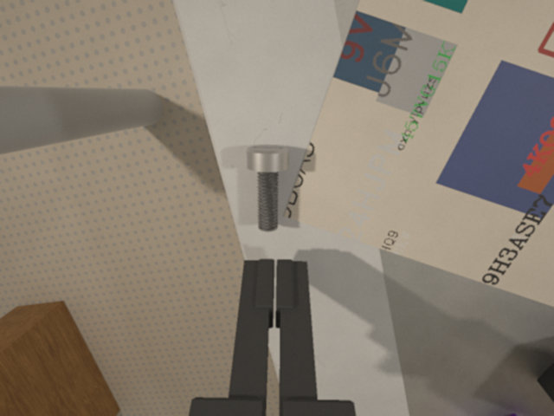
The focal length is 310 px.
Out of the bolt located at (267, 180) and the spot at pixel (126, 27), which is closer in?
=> the bolt located at (267, 180)
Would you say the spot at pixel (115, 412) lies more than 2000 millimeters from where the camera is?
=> no
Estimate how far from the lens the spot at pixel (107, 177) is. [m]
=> 0.886 meters
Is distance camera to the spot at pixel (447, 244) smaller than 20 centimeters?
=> yes
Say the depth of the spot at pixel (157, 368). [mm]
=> 1138 millimeters
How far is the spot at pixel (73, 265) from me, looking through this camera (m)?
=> 1.013 meters
